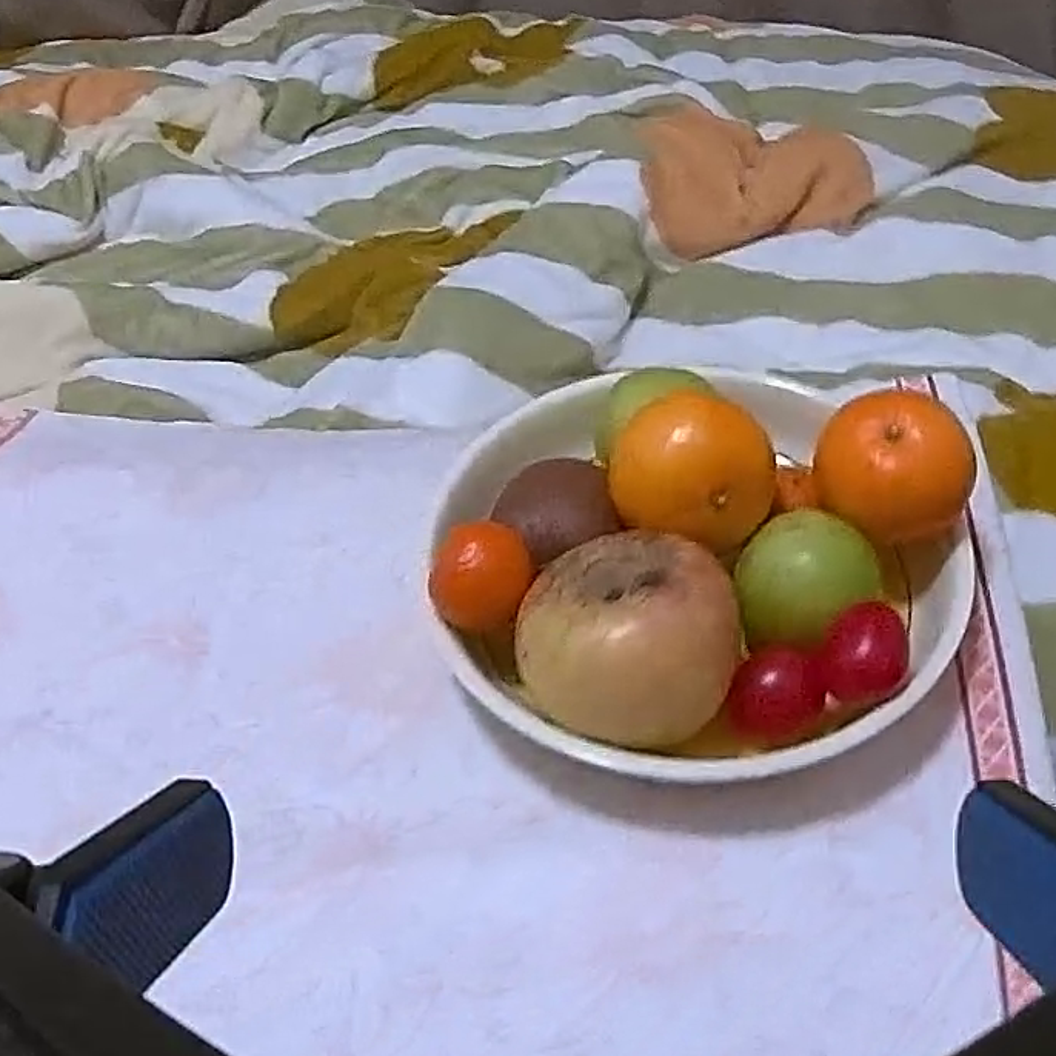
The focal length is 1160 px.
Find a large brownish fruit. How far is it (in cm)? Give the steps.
Pixel: (627, 639)
Edge pixels: (514, 640), (741, 640)
Apparent span = 741 - 514 = 227 px
Real span ≈ 7.1 cm
Distance from the camera = focal length × real span / apparent span = 1160 × 7.1 / 227 = 36.3 cm
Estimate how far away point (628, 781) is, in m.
0.383
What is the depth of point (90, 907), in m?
0.097
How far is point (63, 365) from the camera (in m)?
0.870
